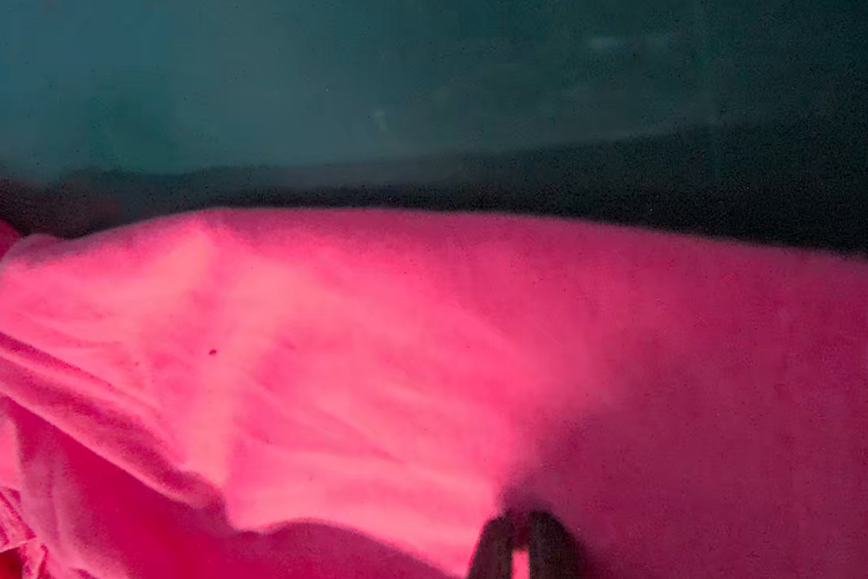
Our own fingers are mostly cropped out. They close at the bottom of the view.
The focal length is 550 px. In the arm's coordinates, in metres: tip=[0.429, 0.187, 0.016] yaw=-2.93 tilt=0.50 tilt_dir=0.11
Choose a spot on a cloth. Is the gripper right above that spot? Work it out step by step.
Cloth: at (490, 355)
Going straight down, the gripper lands at: (512, 543)
Gap right in the image ≈ -0.003 m
Gap up in the image ≈ 0.037 m
Image right, in the arm's axes = (cos(yaw), sin(yaw)) = (cos(-2.93), sin(-2.93)) = (-0.978, -0.210)
Image up, in the arm's axes = (-sin(yaw), cos(yaw)) = (0.210, -0.978)
Move = gap right * image right + gap up * image up = -0.003 * (-0.978, -0.210) + 0.037 * (0.210, -0.978) = (0.011, -0.036) m
New position = tip + move = (0.429, 0.187) + (0.011, -0.036) = (0.440, 0.151) m
Distance to move = sqrt(0.011^2 + (-0.036)^2) = 0.038 m
Lined up (within 0.02 m)? 0.038 >= 0.02, so no
